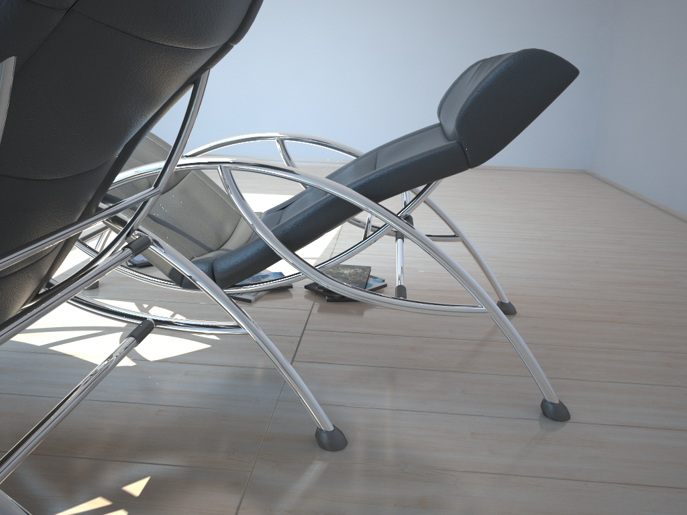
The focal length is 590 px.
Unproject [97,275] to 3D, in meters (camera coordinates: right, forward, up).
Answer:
(-0.46, 1.11, -0.03)

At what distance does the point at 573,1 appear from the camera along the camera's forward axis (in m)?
5.71

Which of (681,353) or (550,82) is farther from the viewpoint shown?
(681,353)

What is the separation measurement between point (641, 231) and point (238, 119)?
414cm

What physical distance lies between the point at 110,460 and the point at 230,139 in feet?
4.15

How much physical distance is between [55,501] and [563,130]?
5.87 metres

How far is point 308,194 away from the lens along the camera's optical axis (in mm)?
2117

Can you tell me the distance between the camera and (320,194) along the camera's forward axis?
207cm

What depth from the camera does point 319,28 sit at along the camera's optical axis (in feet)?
19.6

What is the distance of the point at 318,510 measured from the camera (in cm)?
125

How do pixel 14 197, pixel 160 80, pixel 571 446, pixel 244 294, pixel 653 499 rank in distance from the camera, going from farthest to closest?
pixel 244 294, pixel 571 446, pixel 653 499, pixel 160 80, pixel 14 197

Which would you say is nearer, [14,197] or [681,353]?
[14,197]

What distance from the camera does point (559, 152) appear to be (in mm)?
6121

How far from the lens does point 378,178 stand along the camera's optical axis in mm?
1530

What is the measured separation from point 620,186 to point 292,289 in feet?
12.7

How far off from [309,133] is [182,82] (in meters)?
5.32

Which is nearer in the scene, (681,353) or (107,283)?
(681,353)

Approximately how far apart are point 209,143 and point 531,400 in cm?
146

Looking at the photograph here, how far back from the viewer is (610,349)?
2.05m

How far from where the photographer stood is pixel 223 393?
170 cm

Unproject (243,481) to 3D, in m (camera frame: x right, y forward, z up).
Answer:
(-0.22, 1.33, -0.50)

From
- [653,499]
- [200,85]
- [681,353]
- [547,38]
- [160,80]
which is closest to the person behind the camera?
[160,80]

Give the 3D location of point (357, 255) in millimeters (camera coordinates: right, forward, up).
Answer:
(71, 3052, 9)
